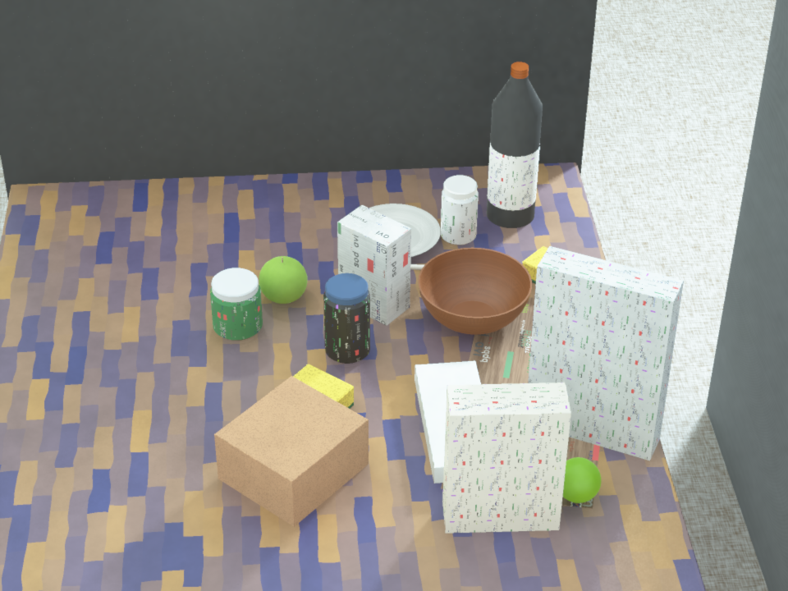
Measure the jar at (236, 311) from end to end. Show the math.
Actual size ≈ 11.7 cm
Edges: (233, 268), (238, 340)
Size in the image = √((238 − 233)² + (340 − 268)²) = 72 px
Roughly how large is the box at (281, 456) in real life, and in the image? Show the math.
Actual size ≈ 19.7 cm
Edges: (240, 492), (342, 405)
Size in the image = √((342 − 240)² + (492 − 405)²) = 134 px
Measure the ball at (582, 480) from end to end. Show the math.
Actual size ≈ 6.4 cm
Edges: (580, 502), (585, 458)
Size in the image = √((585 − 580)² + (502 − 458)²) = 44 px
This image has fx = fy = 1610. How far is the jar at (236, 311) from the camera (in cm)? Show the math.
Distance = focal length × actual size ÷ size in the image = 1610 × 11.7 ÷ 72 = 261.6 cm
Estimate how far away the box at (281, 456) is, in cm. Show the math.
Distance = focal length × actual size ÷ size in the image = 1610 × 19.7 ÷ 134 = 236.7 cm
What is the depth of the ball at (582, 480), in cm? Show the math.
Distance = focal length × actual size ÷ size in the image = 1610 × 6.4 ÷ 44 = 234.2 cm
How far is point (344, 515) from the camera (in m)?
2.357
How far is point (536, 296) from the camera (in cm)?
235.0
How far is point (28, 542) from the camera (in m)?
2.311
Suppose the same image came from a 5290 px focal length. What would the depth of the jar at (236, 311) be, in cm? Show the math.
Distance = focal length × actual size ÷ size in the image = 5290 × 11.7 ÷ 72 = 859.6 cm
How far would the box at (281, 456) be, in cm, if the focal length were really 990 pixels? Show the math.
Distance = focal length × actual size ÷ size in the image = 990 × 19.7 ÷ 134 = 145.5 cm
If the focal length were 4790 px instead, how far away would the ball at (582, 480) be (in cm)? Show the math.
Distance = focal length × actual size ÷ size in the image = 4790 × 6.4 ÷ 44 = 696.7 cm
